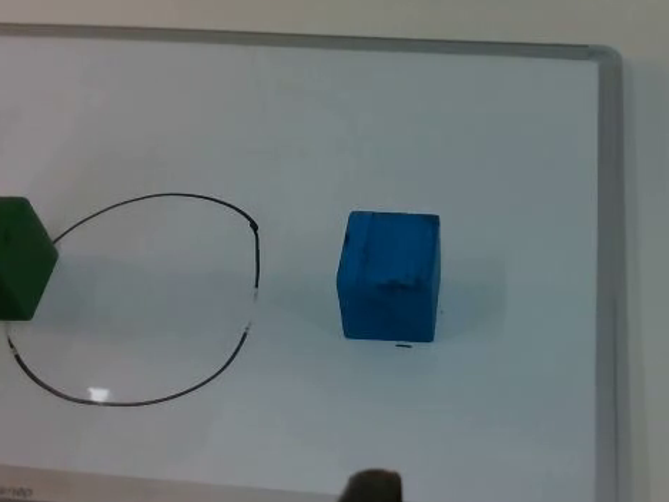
If the robot pushed the green cube located at column 13, row 260 sideways toward the blue cube located at column 390, row 275, would it push to the right or left, as seen by the camera?
a: left
b: right
b

If this photo were turned upside down, would the blue cube located at column 390, row 275 show up to the right or left of the green cube located at column 13, row 260?
a: left
b: right
a

